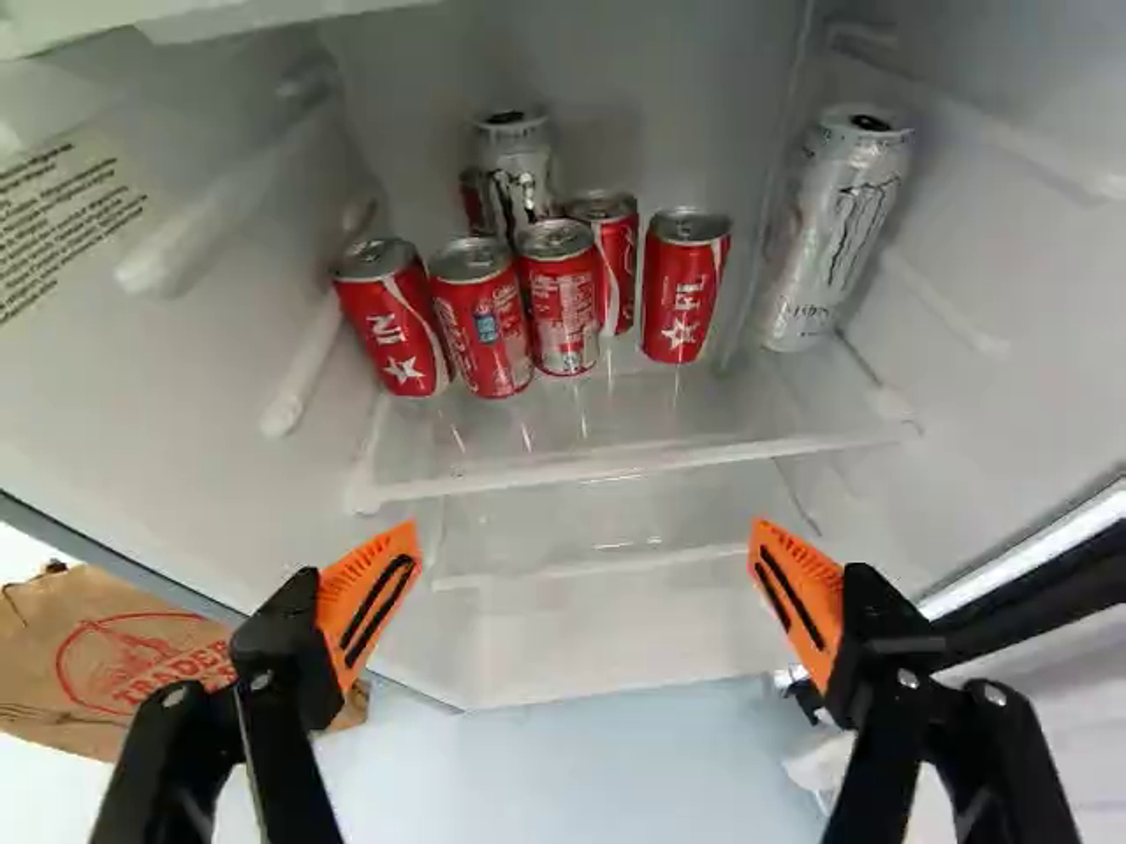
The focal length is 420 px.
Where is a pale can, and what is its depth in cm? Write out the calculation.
Position in the image: (380, 282)
Opposite edges: (366, 240), (419, 396)
Span in the image = sqrt((419 - 366)^2 + (396 - 240)^2) = 165 px
Actual span ≈ 11.1 cm
Depth = focal length * actual span / span in the image = 420 * 11.1 / 165 = 28.3 cm
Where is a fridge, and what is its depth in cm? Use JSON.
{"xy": [201, 426], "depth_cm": 17.5}
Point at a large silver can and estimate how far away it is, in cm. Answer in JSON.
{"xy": [854, 153], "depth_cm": 23.4}
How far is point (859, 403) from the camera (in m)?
0.327
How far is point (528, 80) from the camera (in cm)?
33.4
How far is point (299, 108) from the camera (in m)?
0.262
